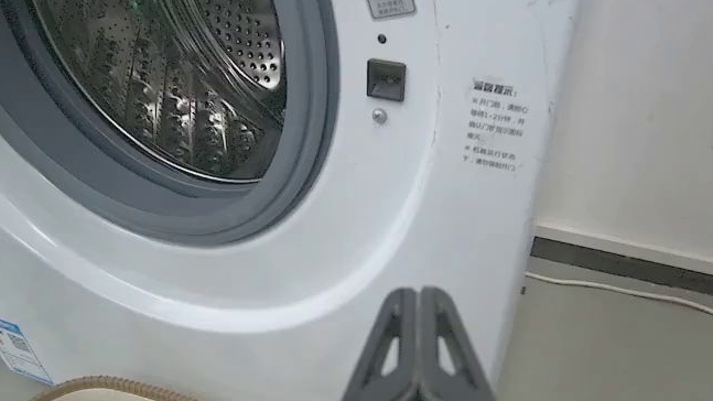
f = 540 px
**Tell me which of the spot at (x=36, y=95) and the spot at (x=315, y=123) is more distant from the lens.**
The spot at (x=36, y=95).

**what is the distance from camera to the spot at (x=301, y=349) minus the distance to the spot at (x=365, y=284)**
6.7cm.

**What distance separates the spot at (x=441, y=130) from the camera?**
30.3cm.

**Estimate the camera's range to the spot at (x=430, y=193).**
32.4cm.

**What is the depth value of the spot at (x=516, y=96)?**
27.7cm.

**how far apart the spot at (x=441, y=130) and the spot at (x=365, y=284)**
13.3cm.

